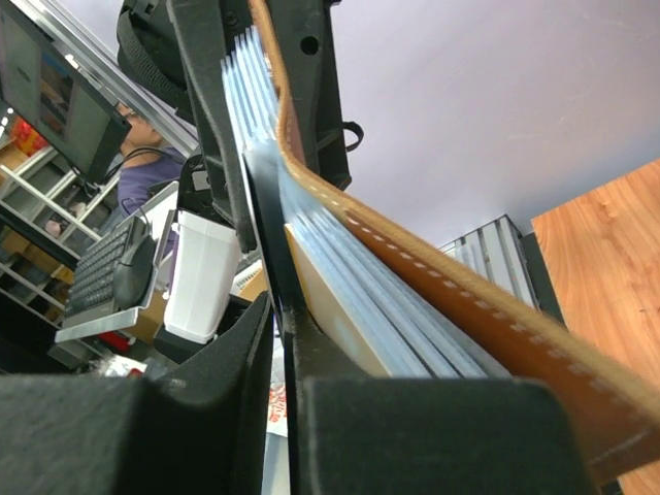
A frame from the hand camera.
Does the camera see the point at <339, 293> from a shorter distance than the point at <298, 292>? Answer yes or no.
Answer: Yes.
Guess how far the point at <427, 35> is from the lens.
Answer: Roughly 557 millimetres.
Tell me the distance between the camera and the point at <269, 144>.
Answer: Around 110 millimetres.
Roughly how far is the point at <269, 144> from the point at <513, 159> in the actual scene?
Answer: The distance is about 612 millimetres.
